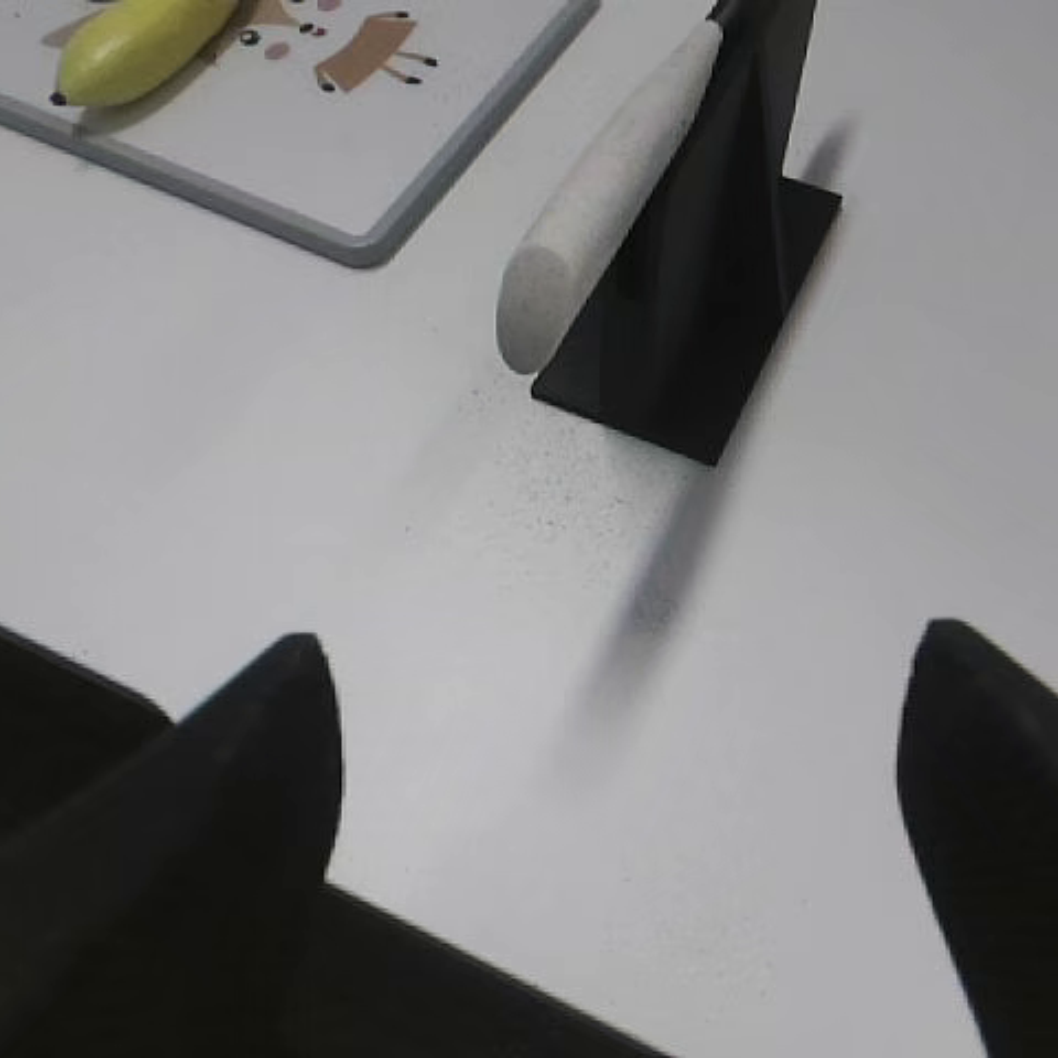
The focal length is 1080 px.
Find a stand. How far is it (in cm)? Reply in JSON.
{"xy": [671, 340], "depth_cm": 38.2}
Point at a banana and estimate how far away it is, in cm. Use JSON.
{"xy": [137, 42], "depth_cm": 46.8}
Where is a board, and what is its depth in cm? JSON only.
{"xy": [329, 120], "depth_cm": 48.7}
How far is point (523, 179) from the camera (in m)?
0.481
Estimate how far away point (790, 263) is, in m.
0.453
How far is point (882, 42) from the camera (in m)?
0.539
